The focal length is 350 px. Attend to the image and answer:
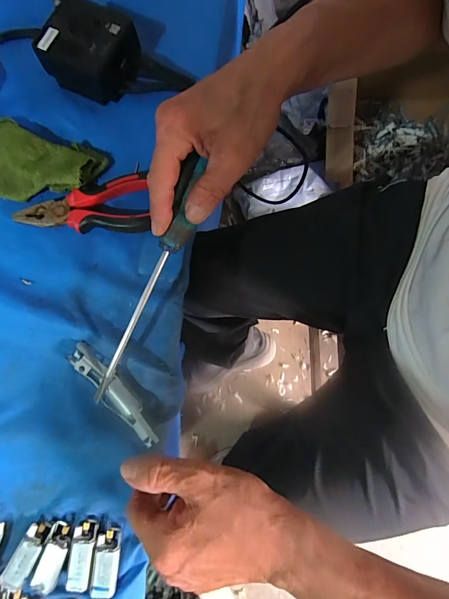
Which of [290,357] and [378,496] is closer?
[378,496]

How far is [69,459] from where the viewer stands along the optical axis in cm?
31.4

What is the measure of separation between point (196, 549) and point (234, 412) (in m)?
0.756

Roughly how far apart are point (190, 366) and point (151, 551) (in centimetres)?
62.0

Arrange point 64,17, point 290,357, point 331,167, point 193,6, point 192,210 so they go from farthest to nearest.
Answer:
point 290,357
point 331,167
point 193,6
point 64,17
point 192,210

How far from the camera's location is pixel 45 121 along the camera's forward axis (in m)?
0.351

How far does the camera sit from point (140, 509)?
0.837 feet

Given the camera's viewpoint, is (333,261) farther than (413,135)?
No

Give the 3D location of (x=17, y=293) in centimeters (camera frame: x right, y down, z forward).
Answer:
(-19.8, -0.7, 33.1)

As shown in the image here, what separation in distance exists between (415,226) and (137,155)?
0.352 meters

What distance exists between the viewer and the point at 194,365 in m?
0.854

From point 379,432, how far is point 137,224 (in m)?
0.360

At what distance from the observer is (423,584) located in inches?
9.35

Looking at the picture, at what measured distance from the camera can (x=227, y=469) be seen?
25.1 centimetres

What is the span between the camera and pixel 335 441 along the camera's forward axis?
0.443 meters

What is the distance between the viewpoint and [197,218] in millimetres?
259

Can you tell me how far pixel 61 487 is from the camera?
0.316 m

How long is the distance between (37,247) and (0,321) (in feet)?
0.260

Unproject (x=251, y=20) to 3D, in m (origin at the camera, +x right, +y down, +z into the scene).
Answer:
(0.061, -0.637, 0.740)

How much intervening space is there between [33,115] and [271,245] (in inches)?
12.51

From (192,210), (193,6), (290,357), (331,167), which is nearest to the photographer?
(192,210)

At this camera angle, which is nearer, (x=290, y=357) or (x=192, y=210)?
(x=192, y=210)

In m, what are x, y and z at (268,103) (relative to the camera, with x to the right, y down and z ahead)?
(0.030, -0.132, 0.222)
